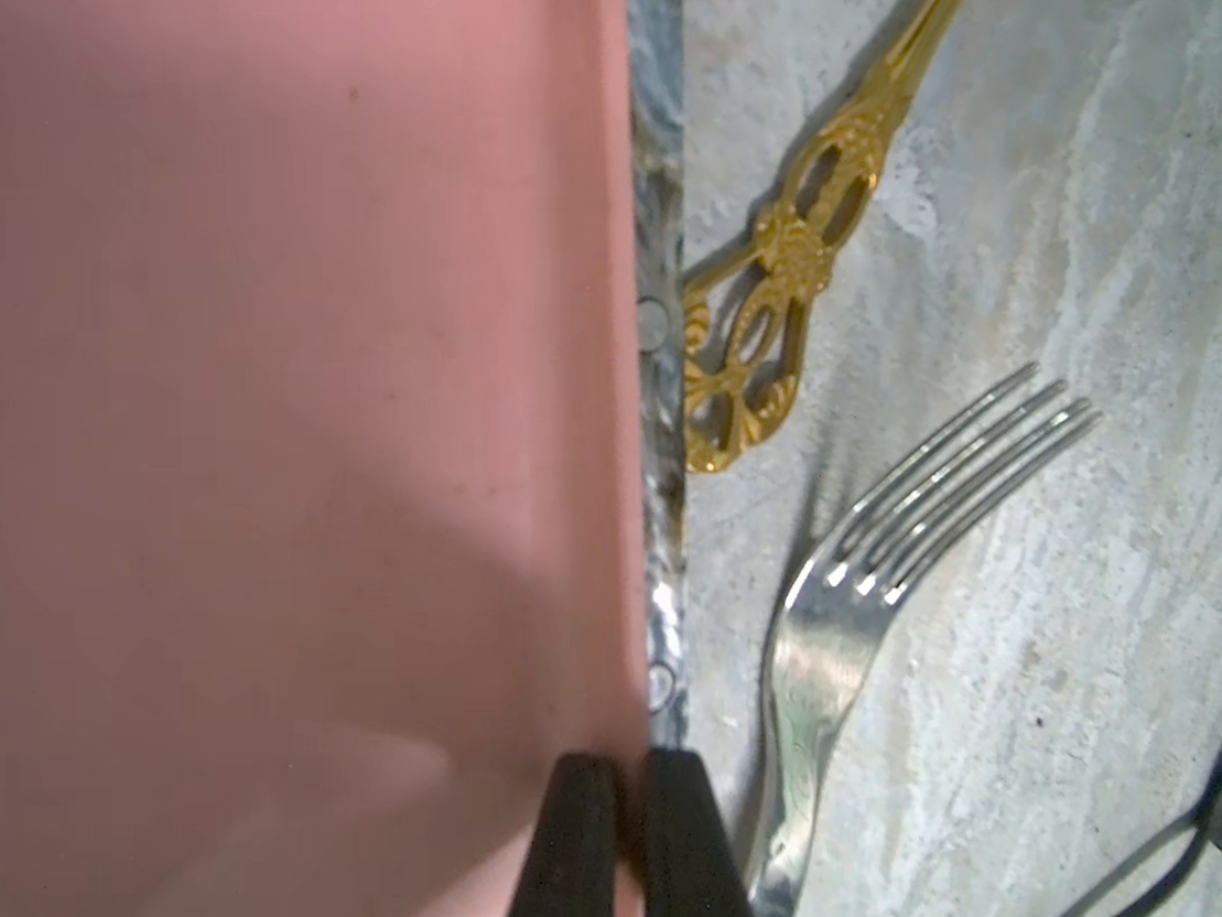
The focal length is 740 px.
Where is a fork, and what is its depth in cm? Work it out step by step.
Pixel: (842, 601)
Endpoints: (758, 815), (1023, 366)
Size in pixels = √((1023 - 758)² + (815 - 366)²) = 521 px
Physical size ≈ 9.5 cm
Distance = focal length · physical size / size in pixels = 740 · 9.5 / 521 = 13.5 cm
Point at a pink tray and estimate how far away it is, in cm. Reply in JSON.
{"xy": [115, 418], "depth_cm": 7.5}
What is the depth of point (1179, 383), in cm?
18.2
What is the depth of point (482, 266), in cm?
9.1
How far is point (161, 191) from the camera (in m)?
0.074
